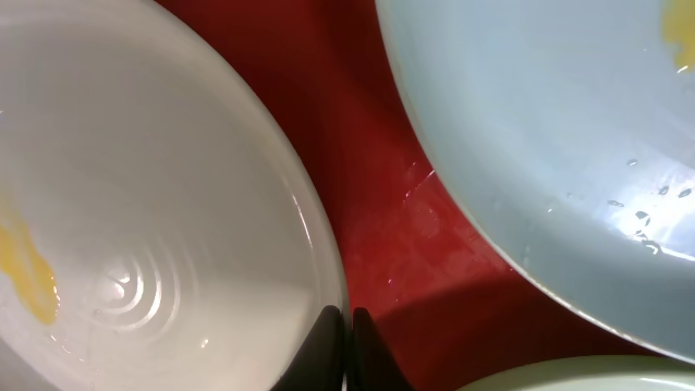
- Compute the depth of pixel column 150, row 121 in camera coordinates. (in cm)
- I'd estimate 10.3 cm.
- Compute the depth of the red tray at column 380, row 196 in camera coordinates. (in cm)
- I'd estimate 10.1 cm.
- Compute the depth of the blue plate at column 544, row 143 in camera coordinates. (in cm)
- I'd estimate 8.2 cm.
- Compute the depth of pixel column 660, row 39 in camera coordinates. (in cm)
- I'd estimate 7.2 cm.
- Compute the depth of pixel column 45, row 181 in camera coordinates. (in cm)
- I'd estimate 11.5 cm.
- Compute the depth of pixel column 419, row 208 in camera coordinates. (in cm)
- I'd estimate 10.0 cm.
